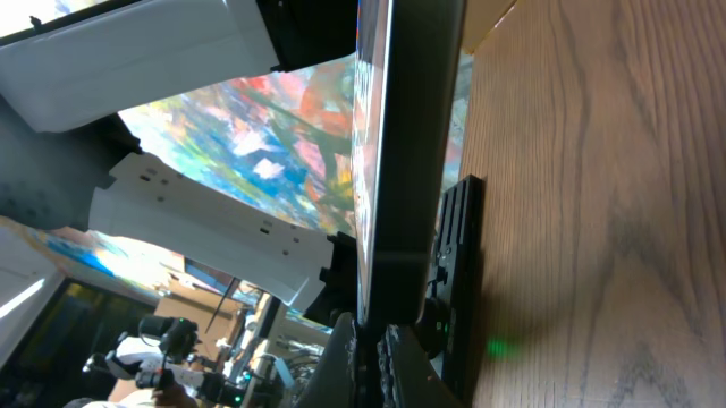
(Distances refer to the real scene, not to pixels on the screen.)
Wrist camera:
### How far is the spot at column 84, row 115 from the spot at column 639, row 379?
38.2 centimetres.

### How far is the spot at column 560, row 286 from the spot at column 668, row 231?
8.7 centimetres.

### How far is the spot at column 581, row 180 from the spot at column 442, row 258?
17.0 centimetres.

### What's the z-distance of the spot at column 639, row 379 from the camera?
21.9 centimetres.

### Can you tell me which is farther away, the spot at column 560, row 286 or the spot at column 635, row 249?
The spot at column 560, row 286.

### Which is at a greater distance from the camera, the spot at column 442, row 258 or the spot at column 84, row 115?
The spot at column 442, row 258.

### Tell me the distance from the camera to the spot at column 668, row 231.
23.8 centimetres.

